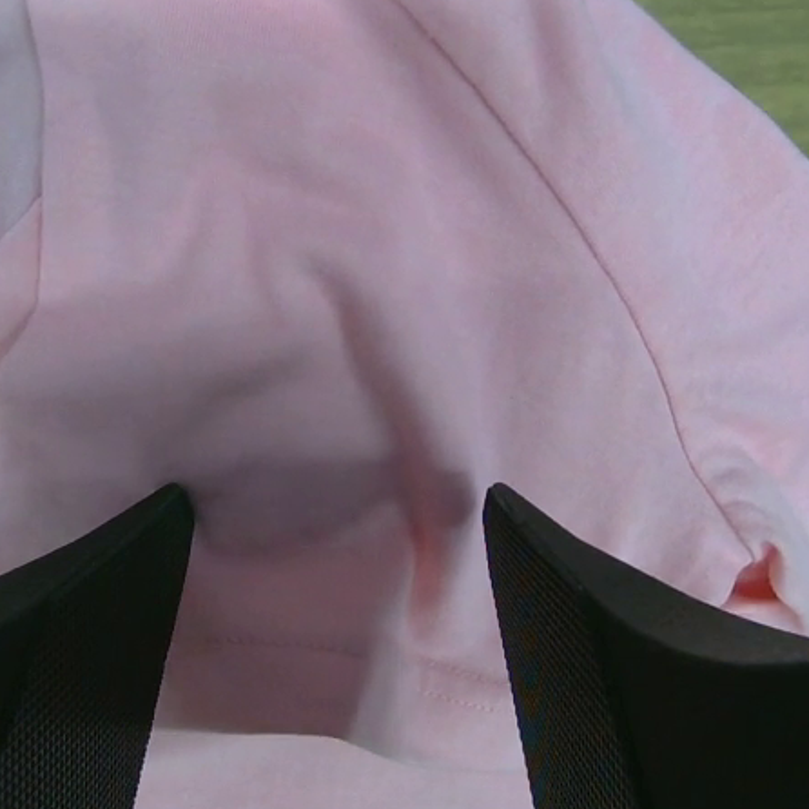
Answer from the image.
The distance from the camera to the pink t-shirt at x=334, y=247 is 143 millimeters.
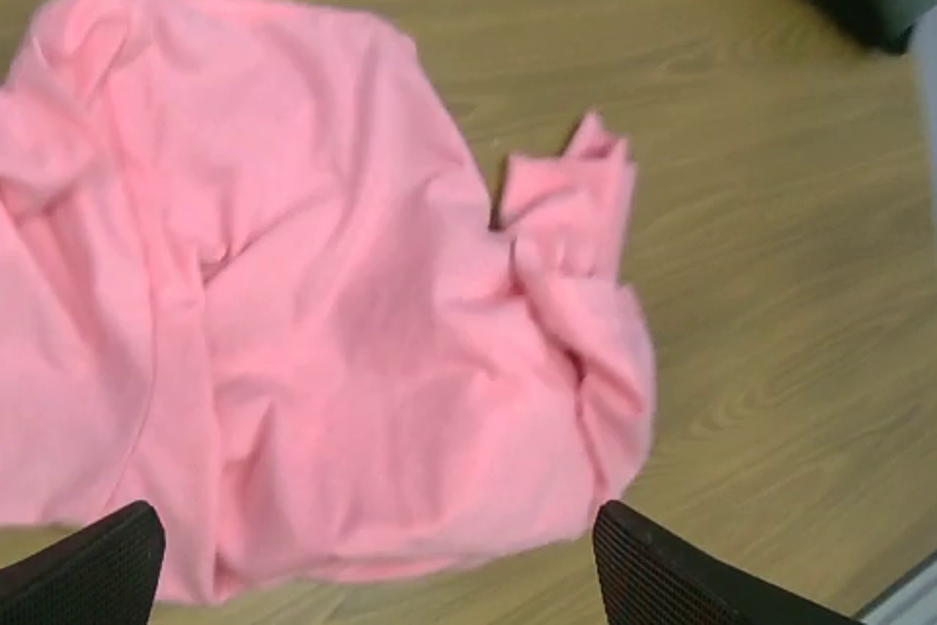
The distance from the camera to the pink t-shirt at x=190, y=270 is 307 millimeters.
